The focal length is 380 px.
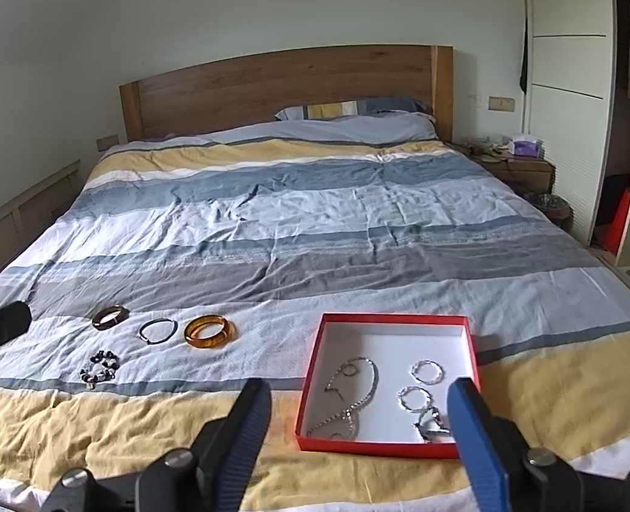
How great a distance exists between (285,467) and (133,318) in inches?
16.54

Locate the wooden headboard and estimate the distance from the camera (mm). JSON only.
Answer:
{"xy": [286, 83], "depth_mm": 1842}

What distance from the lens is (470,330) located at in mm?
463

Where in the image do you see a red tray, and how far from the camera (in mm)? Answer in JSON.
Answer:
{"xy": [311, 382], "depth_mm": 444}

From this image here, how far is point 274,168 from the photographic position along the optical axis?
139.9 centimetres

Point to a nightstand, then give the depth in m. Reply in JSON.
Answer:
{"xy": [518, 163], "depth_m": 1.680}

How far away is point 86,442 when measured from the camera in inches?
15.14

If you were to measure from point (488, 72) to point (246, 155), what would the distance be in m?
1.438

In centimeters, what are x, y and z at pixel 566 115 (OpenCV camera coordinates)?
(121.8, -73.8, 146.9)

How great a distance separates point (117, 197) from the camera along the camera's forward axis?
1.353 m

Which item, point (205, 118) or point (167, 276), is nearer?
point (167, 276)

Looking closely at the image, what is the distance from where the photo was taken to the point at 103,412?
43.7cm

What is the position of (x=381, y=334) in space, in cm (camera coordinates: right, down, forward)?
(9.6, 11.3, 52.6)

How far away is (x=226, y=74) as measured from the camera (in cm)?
182.5

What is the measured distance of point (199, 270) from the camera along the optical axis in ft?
2.502

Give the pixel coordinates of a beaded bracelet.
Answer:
(98, 365)

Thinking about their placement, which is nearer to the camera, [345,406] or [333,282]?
[345,406]

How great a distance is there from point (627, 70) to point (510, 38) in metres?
0.842

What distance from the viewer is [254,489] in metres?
0.340

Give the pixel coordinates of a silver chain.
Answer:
[350,395]

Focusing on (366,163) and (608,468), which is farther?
(366,163)

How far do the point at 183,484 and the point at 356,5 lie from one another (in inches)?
84.54

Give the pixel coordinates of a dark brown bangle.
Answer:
[110, 317]
